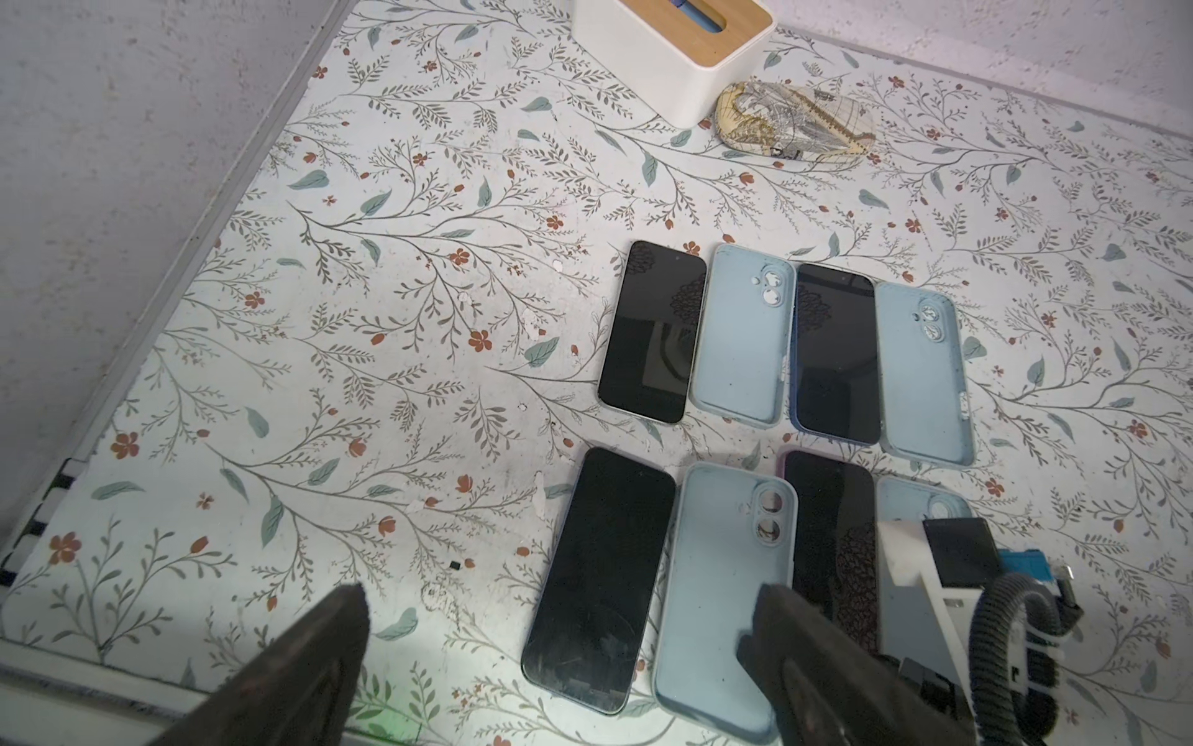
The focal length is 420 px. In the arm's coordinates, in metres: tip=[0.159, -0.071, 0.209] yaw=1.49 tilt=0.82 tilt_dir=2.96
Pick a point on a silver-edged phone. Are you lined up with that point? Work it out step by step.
Silver-edged phone: at (652, 332)
Spot straight below the gripper: (538, 555)
Offset right in the picture ≈ 0.090 m
Offset up in the picture ≈ 0.157 m
Picture right, in the arm's axes = (cos(yaw), sin(yaw)) = (cos(1.49), sin(1.49)) = (0.081, 0.997)
Picture up, in the arm's axes = (-sin(yaw), cos(yaw)) = (-0.997, 0.081)
Move = offset right × picture right + offset up × picture up = 0.090 × (0.081, 0.997) + 0.157 × (-0.997, 0.081) = (-0.149, 0.102) m
Goal = tip + move = (0.159, -0.071) + (-0.149, 0.102) = (0.010, 0.031) m
Distance to move = √((-0.149)² + 0.102²) = 0.181 m
Lined up (within 0.02 m)? 0.181 ≥ 0.02, so no
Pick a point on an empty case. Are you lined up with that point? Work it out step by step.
Empty case: at (716, 582)
Spot straight below the gripper: (538, 555)
Offset right in the picture ≈ 0.124 m
Offset up in the picture ≈ -0.018 m
Picture right, in the arm's axes = (cos(yaw), sin(yaw)) = (cos(1.49), sin(1.49)) = (0.081, 0.997)
Picture up, in the arm's axes = (-sin(yaw), cos(yaw)) = (-0.997, 0.081)
Move = offset right × picture right + offset up × picture up = 0.124 × (0.081, 0.997) + (-0.018) × (-0.997, 0.081) = (0.028, 0.122) m
Goal = tip + move = (0.159, -0.071) + (0.028, 0.122) = (0.187, 0.051) m
Distance to move = √(0.028² + 0.122²) = 0.125 m
Lined up (within 0.02 m)? 0.125 ≥ 0.02, so no
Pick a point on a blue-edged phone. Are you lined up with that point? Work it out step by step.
Blue-edged phone: at (836, 356)
Spot straight below the gripper: (538, 555)
Offset right in the picture ≈ 0.245 m
Offset up in the picture ≈ 0.140 m
Picture right, in the arm's axes = (cos(yaw), sin(yaw)) = (cos(1.49), sin(1.49)) = (0.081, 0.997)
Picture up, in the arm's axes = (-sin(yaw), cos(yaw)) = (-0.997, 0.081)
Move = offset right × picture right + offset up × picture up = 0.245 × (0.081, 0.997) + 0.140 × (-0.997, 0.081) = (-0.120, 0.256) m
Goal = tip + move = (0.159, -0.071) + (-0.120, 0.256) = (0.039, 0.185) m
Distance to move = √((-0.120)² + 0.256²) = 0.283 m
Lined up (within 0.02 m)? 0.283 ≥ 0.02, so no
